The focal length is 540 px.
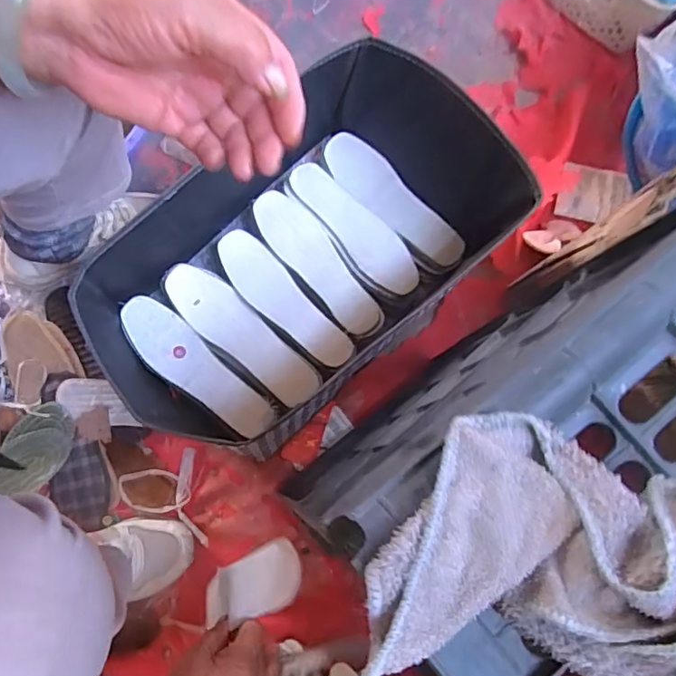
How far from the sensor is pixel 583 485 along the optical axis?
24.1 centimetres

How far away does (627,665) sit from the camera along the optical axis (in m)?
0.244

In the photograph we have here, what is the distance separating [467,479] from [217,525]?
501 mm

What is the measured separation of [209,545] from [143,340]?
10.63 inches

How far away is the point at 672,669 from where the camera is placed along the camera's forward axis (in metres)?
0.252

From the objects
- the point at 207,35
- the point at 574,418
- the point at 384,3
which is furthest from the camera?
the point at 384,3

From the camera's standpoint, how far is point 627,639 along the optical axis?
21.7cm

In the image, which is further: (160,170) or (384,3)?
(384,3)

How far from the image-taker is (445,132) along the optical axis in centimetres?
70.4

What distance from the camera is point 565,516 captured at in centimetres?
23.8

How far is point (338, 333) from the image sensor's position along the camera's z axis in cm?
70.1

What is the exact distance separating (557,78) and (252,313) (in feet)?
2.011

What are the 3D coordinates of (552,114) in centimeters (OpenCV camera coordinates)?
(30.3, -32.8, 89.4)

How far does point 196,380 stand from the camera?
2.087 ft

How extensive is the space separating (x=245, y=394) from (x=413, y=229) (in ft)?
1.126

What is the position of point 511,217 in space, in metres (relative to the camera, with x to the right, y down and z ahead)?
(0.190, -0.135, 0.677)

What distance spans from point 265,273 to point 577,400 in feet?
1.619

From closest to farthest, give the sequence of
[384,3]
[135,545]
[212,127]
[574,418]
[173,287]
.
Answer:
1. [574,418]
2. [212,127]
3. [135,545]
4. [173,287]
5. [384,3]

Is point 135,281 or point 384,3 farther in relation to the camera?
point 384,3

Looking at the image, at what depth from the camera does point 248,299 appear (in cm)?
69.0

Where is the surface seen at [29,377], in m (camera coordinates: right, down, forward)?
(-0.390, 0.049, 0.620)

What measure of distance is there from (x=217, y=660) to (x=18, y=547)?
0.266m

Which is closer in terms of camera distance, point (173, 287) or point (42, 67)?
point (42, 67)
